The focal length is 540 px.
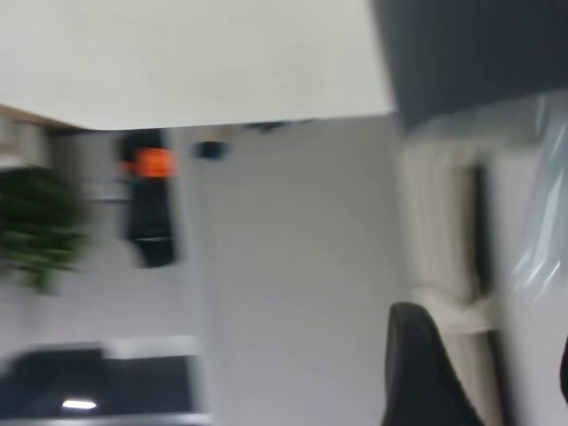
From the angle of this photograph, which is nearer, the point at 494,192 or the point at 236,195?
the point at 494,192

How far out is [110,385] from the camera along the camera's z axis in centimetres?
294.0

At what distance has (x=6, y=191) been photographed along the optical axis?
10.406 feet

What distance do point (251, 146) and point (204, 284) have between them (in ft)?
1.417

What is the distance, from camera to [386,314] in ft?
5.102

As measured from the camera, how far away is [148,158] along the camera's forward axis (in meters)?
3.337

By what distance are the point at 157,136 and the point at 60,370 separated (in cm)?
144.2

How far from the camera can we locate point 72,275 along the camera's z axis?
10.827ft

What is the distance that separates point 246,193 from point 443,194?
604 mm

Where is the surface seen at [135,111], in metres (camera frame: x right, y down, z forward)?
(-0.161, -0.112, 0.567)

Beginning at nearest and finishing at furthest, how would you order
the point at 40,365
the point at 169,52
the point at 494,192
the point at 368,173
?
the point at 169,52, the point at 494,192, the point at 368,173, the point at 40,365

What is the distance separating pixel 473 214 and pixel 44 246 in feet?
9.132

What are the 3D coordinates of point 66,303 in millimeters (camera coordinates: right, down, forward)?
(-1353, 507, 3315)

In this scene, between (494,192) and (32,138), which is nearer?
(494,192)

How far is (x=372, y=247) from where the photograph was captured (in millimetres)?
1550

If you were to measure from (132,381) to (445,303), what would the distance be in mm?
2178

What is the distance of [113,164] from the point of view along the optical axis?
11.017 feet

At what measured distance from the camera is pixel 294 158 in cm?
156.3

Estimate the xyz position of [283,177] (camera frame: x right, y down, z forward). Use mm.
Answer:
(-19, -121, 1571)

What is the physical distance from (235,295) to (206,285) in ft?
0.307

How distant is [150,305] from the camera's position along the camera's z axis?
3.245 meters

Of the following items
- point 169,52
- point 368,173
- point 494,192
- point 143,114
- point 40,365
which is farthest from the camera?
point 40,365

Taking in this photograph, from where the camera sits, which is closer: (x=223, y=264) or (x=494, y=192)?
(x=494, y=192)
